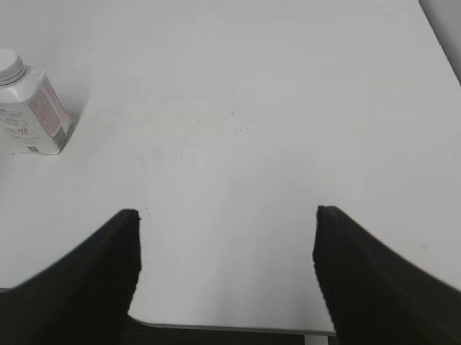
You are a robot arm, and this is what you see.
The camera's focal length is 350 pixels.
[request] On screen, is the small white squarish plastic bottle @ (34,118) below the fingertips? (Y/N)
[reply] N.
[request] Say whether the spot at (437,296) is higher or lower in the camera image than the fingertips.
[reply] Lower.
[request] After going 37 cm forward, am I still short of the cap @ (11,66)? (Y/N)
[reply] N.
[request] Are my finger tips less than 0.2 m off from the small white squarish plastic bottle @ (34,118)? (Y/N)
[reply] N.
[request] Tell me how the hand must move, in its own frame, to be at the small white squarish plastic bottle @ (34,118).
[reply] 20.4 cm to the left; 4.5 cm down; 27.3 cm forward.
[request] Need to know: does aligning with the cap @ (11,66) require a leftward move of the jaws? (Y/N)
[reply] Y.
